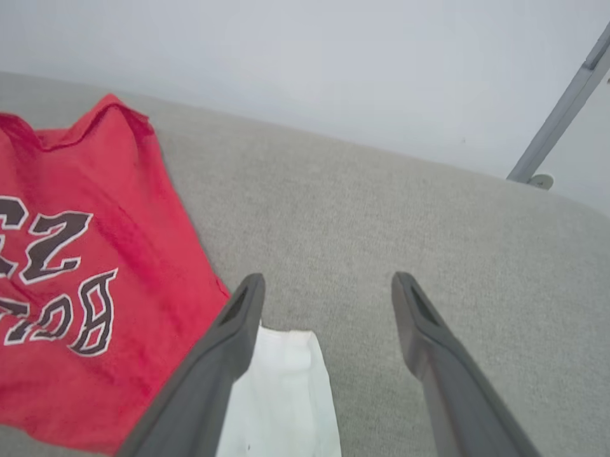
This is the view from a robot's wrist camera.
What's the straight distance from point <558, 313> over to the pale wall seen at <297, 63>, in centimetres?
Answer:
47.6 cm
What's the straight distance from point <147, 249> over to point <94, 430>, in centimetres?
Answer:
12.9 cm
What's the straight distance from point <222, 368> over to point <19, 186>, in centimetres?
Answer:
30.4 cm
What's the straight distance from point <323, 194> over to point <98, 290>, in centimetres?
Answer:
21.6 cm
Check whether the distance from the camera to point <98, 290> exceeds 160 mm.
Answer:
Yes
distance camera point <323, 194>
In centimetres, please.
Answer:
33.7 cm
